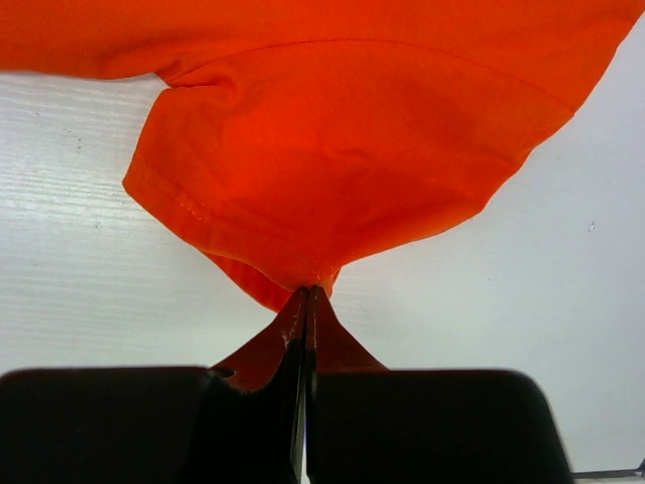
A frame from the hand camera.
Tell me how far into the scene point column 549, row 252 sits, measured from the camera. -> 26 cm
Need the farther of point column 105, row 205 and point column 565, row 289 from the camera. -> point column 565, row 289
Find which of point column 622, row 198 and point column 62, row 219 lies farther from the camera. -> point column 622, row 198
